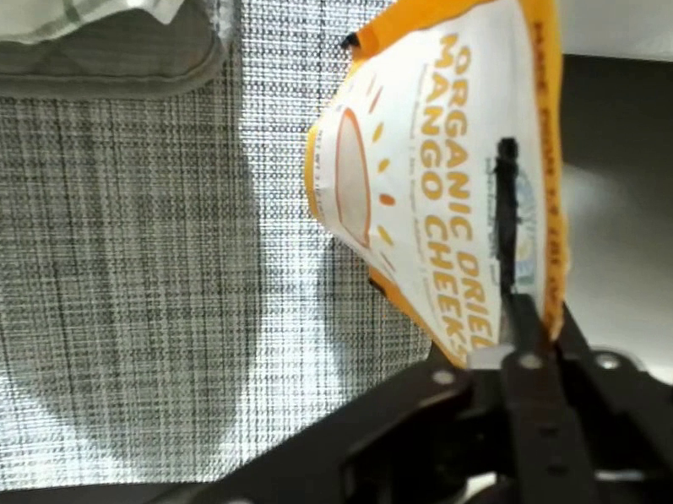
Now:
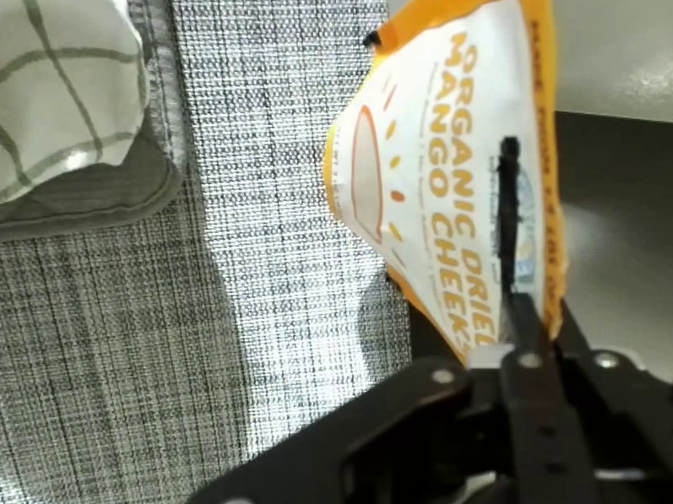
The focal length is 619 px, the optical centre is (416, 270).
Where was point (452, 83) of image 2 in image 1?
moved
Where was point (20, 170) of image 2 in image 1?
[69, 3]
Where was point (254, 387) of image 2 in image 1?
[269, 295]
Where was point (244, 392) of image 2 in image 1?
[258, 299]
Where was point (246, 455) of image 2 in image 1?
[252, 366]
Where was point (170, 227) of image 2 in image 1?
[203, 109]
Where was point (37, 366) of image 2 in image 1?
[42, 244]
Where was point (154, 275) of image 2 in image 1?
[179, 160]
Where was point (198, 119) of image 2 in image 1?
out of view
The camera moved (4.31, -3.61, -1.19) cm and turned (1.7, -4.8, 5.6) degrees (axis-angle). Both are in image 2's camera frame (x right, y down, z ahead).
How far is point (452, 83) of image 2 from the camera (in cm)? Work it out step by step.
Match in image 1: it moved, so can't triangulate
Depth by eye ≈ 15.9 cm
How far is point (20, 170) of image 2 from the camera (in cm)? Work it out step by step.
Match in image 1: (69, 3)
Lens distortion: small
Corrected for the turn = (69, 3) rotated by (-1.7, 4.8, -5.6) degrees = (116, 66)
Shift in y = 66 − 170 = -104 px
Pixels from centre = 66 − 270 = -204 px
Depth = (focal length × move down − pixels from centre × move ahead) / shift = (619 × (-3.61) − (-204) × (-1.19)) / (-104) = (-2234.59 − 242.76) / (-104) = -2477.35 / (-104) = 23.8 cm
